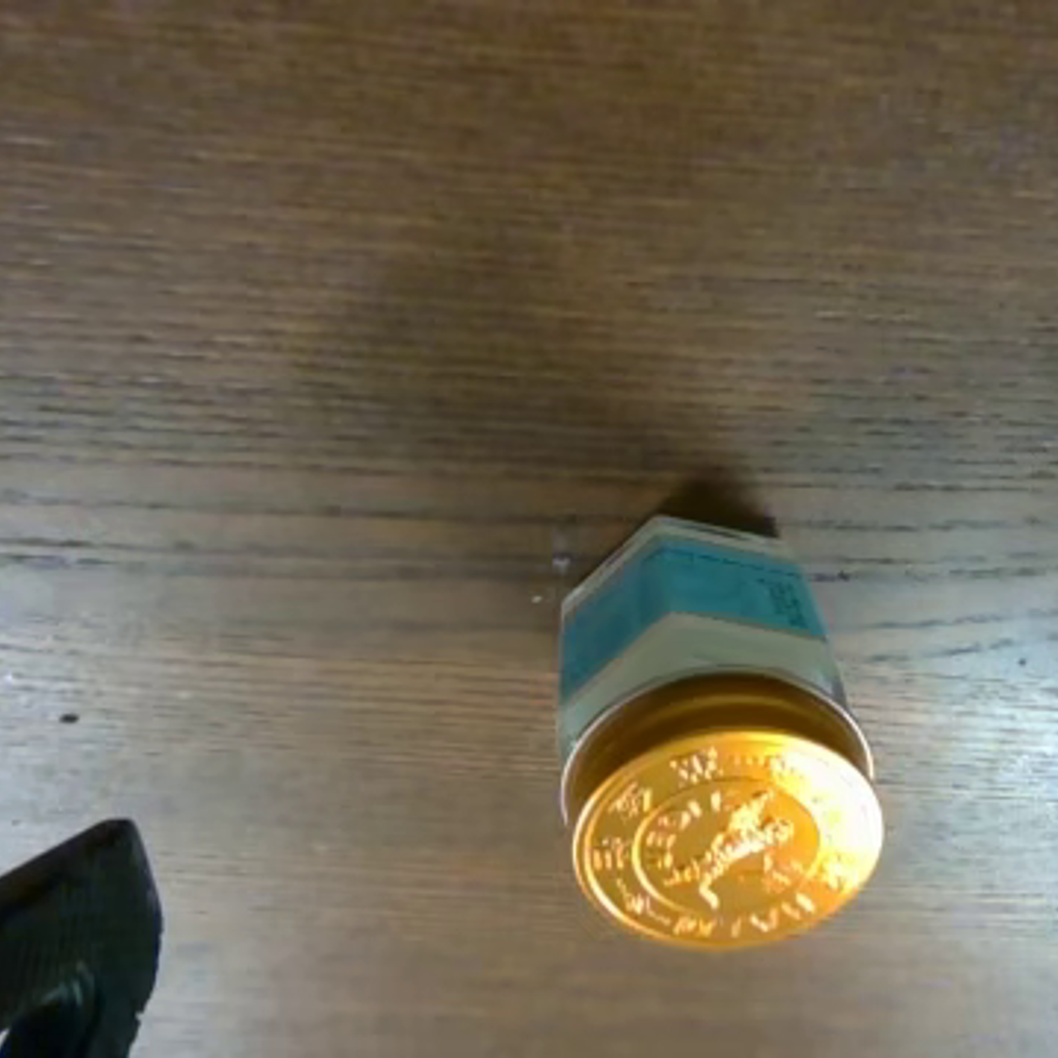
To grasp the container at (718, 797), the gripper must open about 4 centimetres.
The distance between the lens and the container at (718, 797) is 11 centimetres.
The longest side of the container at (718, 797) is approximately 6 centimetres.
